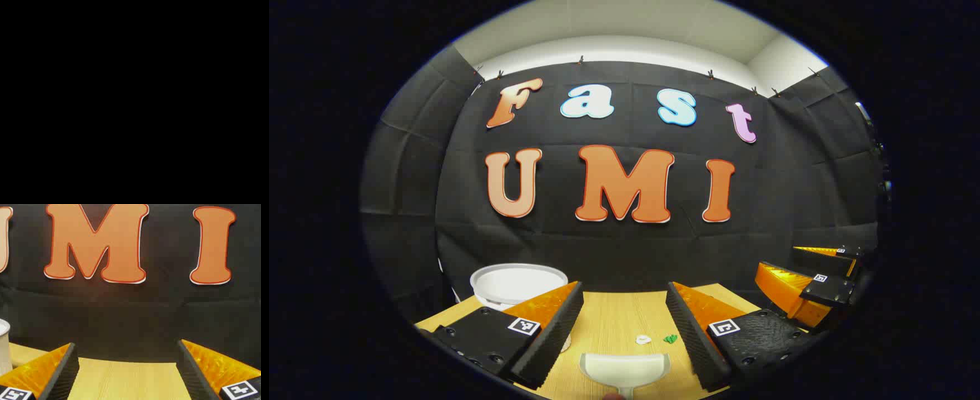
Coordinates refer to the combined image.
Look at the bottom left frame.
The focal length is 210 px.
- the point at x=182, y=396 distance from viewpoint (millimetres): 504
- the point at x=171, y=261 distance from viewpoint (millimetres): 594
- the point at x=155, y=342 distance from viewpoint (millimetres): 667
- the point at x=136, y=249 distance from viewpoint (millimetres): 586
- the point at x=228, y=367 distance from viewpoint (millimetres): 106
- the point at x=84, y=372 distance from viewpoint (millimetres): 634
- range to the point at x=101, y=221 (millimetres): 582
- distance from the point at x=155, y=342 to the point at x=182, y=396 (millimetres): 230
